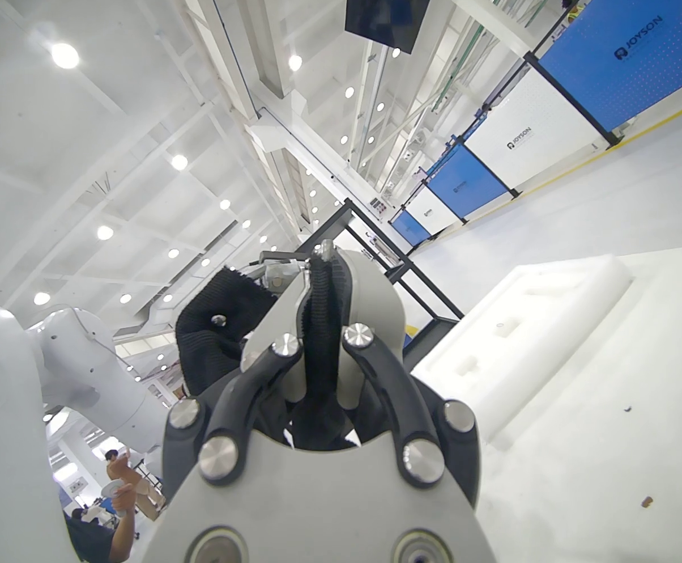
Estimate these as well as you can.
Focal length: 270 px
The camera's distance to point (358, 185) comes out to 3.58 m.
Seen from the camera, point (261, 37) lies at a depth of 2.54 m.
In camera coordinates, point (400, 210) has a depth of 4.98 m.
Of point (609, 129) and point (464, 233), the more remote from the camera is point (464, 233).
From where the picture was taken, point (191, 154) is about 3.14 m away.
The distance between the lens and point (159, 381) is 4.87 m.
